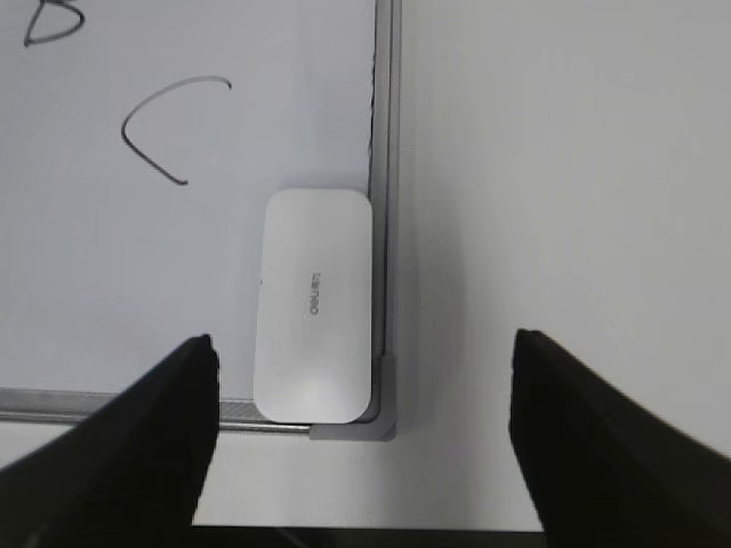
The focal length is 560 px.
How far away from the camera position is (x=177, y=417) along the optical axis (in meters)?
0.094

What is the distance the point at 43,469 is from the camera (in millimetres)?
71

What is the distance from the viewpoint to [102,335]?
33.2 centimetres

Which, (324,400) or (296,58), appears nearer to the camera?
(324,400)

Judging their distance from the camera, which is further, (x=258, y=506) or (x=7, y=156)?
(x=7, y=156)

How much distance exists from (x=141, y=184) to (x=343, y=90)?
147mm

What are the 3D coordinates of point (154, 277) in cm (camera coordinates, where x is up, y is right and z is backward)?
(-1.5, -13.0, -34.3)

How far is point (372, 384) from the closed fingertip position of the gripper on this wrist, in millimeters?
202

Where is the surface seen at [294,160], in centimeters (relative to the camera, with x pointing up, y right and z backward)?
(6.1, -4.9, -36.9)

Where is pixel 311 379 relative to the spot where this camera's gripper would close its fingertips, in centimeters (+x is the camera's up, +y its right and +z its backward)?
(-4.1, -2.9, -17.5)

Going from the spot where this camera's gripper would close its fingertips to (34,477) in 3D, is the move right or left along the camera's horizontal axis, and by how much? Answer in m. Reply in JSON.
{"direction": "left", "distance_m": 0.040}

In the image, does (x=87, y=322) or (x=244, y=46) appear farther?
(x=244, y=46)

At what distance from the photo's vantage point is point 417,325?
0.341 metres

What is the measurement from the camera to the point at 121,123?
374 millimetres

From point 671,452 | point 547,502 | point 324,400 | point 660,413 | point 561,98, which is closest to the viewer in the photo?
point 671,452

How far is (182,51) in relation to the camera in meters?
0.393

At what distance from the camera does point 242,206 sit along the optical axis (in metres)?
0.358

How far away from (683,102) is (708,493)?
1.295 feet

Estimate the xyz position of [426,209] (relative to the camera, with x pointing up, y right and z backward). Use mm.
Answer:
(28, 38, -363)

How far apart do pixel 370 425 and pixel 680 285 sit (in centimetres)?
21.1

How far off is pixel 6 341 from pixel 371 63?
28.9 centimetres

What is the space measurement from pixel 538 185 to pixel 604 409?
0.301 meters

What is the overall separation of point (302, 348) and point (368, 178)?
12.4cm

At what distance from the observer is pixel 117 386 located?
324mm

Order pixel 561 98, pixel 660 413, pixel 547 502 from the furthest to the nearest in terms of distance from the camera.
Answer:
pixel 561 98 > pixel 660 413 > pixel 547 502

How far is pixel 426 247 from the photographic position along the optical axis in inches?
13.98

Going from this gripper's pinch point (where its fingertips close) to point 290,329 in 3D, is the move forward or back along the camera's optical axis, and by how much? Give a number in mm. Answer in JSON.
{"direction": "forward", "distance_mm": 183}
